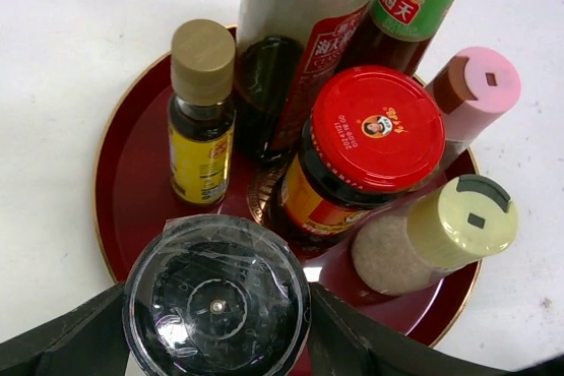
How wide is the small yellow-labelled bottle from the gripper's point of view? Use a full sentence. For the small yellow-labelled bottle, the width is 3.5cm.
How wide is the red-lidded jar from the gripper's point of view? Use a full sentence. For the red-lidded jar, the width is 5.8cm.
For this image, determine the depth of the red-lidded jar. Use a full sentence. From where the picture was taken, the red-lidded jar is about 18.7cm away.
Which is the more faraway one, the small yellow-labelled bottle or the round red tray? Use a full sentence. From the camera's viewpoint, the farther of the small yellow-labelled bottle and the round red tray is the round red tray.
